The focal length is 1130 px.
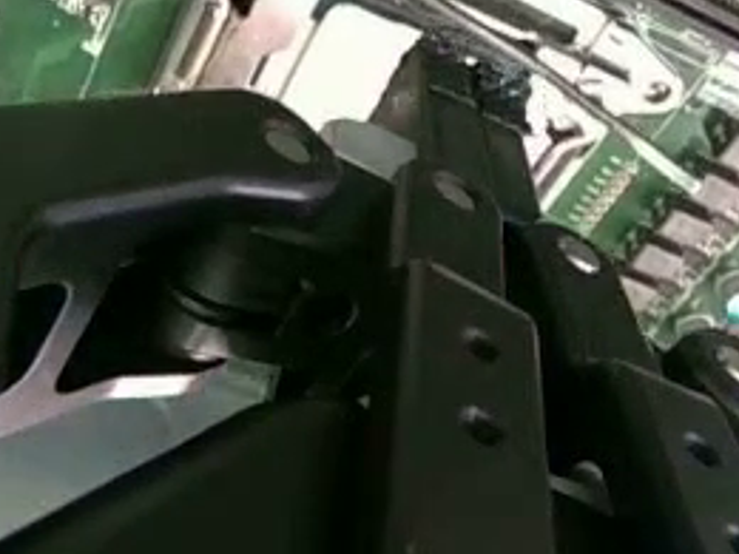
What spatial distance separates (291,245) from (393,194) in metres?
0.02

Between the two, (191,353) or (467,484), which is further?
(191,353)

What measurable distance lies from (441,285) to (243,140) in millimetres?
25

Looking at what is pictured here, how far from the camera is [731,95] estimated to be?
0.719ft

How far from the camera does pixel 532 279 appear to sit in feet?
0.39

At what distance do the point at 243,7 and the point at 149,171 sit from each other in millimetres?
117

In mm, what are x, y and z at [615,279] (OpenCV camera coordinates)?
(27, 0, 125)

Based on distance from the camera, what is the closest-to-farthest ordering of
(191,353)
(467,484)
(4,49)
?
(467,484)
(191,353)
(4,49)

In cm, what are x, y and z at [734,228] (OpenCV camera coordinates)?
(7.7, -1.0, 23.9)

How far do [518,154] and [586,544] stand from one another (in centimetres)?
6.6

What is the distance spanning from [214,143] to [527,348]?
0.04 meters

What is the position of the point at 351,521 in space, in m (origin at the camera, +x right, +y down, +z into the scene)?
(-0.001, 0.016, 0.078)

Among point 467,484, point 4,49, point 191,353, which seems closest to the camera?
point 467,484

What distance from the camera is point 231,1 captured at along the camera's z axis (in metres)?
0.21

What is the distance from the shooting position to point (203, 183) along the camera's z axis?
0.10 m

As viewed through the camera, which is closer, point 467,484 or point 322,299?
point 467,484

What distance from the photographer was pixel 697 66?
0.21 meters

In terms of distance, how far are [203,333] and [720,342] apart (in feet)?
0.18

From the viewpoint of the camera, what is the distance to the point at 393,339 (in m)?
0.09

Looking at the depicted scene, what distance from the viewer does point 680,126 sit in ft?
0.73

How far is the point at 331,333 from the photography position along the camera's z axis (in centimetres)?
10.9

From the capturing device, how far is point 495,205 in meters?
0.12
